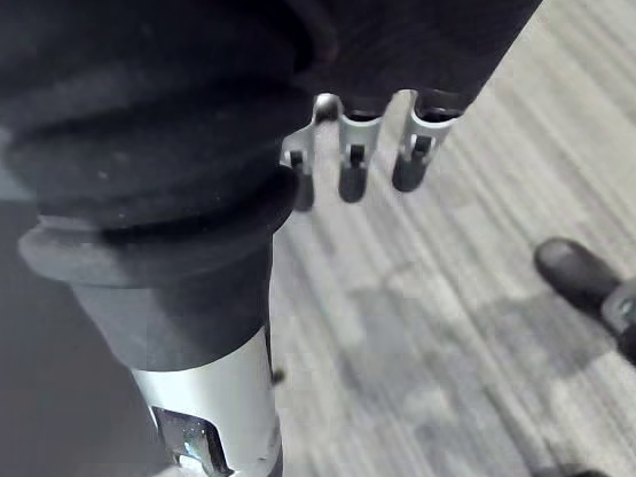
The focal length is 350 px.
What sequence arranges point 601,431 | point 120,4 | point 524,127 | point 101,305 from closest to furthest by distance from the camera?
point 120,4, point 101,305, point 601,431, point 524,127

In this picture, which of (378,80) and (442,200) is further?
(442,200)

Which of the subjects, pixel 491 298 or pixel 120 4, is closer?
pixel 120 4

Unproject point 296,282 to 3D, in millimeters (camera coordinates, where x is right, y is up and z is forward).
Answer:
(-40, -84, 657)

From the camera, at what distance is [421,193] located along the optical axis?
585mm

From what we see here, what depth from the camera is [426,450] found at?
20.63 inches

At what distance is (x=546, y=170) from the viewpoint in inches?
20.48

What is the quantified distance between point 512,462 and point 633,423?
0.162 meters

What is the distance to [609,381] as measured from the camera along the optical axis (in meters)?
0.456

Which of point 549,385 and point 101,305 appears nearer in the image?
point 101,305

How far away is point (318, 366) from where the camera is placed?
61.4 centimetres

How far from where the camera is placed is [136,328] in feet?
0.229

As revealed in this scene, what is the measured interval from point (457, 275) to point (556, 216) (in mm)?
164

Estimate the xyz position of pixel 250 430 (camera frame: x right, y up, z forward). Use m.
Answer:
(-0.018, -0.051, 0.092)

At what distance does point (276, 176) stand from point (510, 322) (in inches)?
21.37

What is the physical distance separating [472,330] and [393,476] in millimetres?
259

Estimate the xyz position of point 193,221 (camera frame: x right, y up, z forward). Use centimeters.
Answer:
(-2.2, 0.3, 6.1)

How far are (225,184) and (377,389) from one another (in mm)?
579

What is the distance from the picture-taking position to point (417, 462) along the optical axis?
1.728 ft

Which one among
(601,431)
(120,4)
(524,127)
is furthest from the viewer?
(524,127)

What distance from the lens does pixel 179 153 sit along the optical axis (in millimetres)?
51

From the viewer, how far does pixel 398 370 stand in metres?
0.557

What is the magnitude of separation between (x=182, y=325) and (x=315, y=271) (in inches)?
22.65
